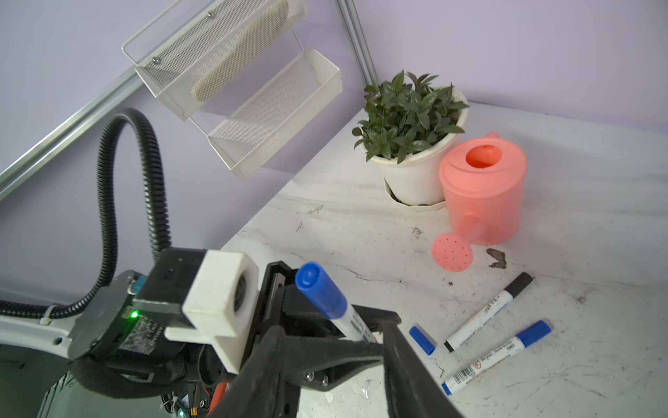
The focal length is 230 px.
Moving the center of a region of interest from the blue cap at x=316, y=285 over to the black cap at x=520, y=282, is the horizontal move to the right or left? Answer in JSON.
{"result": "right"}

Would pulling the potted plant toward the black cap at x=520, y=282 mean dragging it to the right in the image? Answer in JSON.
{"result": "yes"}

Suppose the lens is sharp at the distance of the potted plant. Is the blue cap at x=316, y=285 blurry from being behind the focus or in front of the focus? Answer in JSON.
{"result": "in front of the focus"}

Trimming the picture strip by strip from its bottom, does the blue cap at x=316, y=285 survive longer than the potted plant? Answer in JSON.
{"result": "no"}

